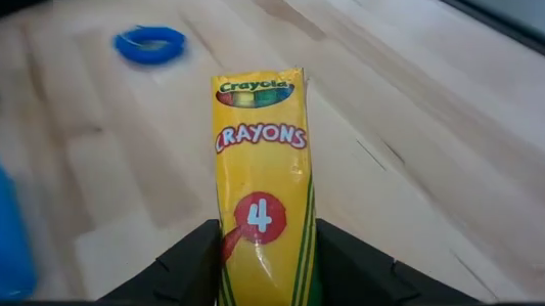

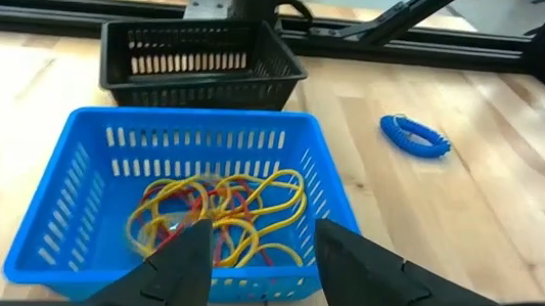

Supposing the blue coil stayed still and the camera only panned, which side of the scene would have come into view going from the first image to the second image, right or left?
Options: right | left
left
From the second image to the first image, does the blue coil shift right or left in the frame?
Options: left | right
left
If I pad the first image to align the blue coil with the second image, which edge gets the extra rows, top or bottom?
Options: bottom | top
top
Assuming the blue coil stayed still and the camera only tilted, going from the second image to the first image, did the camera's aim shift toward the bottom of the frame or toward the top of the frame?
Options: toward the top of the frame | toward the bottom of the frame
toward the bottom of the frame
